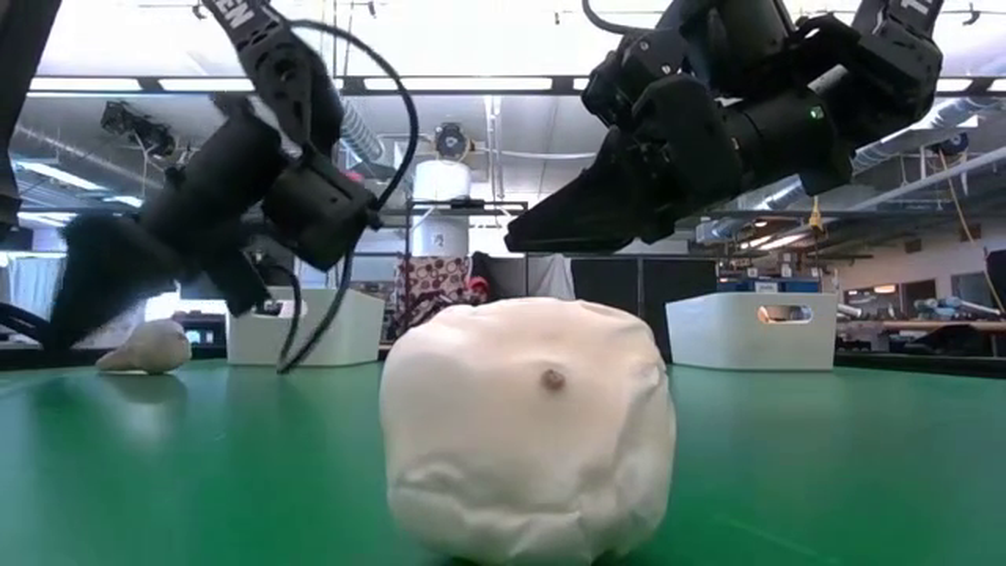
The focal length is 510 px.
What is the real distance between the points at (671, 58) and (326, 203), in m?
0.25
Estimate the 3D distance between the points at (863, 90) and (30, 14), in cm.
60.1
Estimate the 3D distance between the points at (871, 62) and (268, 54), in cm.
40.4
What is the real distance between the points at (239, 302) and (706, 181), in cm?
33.5
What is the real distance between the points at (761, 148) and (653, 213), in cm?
9.2
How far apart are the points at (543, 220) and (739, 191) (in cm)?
12.0
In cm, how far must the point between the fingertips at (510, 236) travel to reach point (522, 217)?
2.5
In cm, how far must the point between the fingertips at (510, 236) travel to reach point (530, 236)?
2.6
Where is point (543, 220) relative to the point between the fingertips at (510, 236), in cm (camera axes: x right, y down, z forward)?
1.8, -0.7, -2.5
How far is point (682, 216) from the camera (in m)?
0.25
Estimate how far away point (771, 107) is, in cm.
30.4
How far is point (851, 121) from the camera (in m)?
0.32
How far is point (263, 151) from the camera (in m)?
0.39
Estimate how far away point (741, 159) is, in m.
0.30
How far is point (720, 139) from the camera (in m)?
0.23
